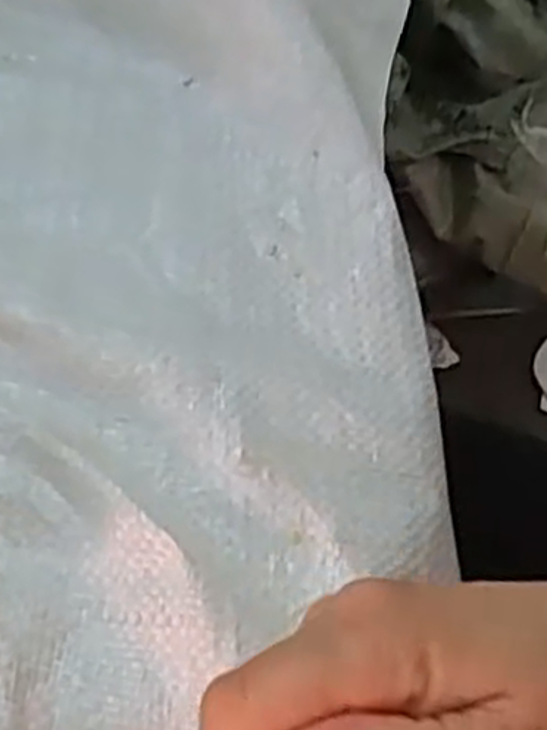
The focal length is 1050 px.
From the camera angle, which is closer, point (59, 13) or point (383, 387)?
point (383, 387)

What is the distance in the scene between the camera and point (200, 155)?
38.1cm

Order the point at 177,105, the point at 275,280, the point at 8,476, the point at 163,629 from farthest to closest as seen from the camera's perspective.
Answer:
the point at 177,105 > the point at 275,280 > the point at 8,476 > the point at 163,629

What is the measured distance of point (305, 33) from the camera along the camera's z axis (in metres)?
0.385

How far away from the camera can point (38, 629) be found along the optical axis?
282 mm

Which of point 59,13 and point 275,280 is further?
point 59,13

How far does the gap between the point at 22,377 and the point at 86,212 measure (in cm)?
6.8

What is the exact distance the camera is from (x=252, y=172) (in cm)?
37.5

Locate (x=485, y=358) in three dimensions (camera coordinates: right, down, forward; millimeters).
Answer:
(238, -8, 1190)

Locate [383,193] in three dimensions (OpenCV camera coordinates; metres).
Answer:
(0.038, -0.060, 0.367)

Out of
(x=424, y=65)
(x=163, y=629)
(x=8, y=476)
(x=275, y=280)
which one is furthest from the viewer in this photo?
(x=424, y=65)

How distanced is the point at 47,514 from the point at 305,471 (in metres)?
0.075

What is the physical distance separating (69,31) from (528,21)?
0.609 m

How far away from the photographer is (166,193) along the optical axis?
0.370 metres

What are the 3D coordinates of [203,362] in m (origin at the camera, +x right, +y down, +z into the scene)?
(-0.022, -0.001, 0.325)

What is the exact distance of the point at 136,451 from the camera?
1.030 feet

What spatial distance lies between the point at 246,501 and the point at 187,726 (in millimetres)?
63

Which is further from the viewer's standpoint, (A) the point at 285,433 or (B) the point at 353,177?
(B) the point at 353,177

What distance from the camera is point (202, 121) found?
15.27 inches

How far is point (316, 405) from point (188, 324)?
0.050 metres

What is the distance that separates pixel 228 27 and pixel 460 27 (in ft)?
1.742

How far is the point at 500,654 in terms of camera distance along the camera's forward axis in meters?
0.202

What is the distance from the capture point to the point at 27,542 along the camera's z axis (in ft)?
0.987
